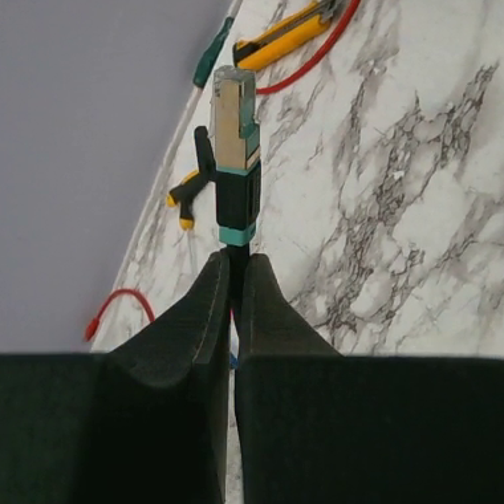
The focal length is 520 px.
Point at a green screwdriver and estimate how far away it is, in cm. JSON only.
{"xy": [210, 52], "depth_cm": 58.8}
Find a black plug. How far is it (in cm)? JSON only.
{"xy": [235, 154], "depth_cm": 12.2}
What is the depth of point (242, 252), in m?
0.139
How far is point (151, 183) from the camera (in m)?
0.662
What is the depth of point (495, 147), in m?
0.301
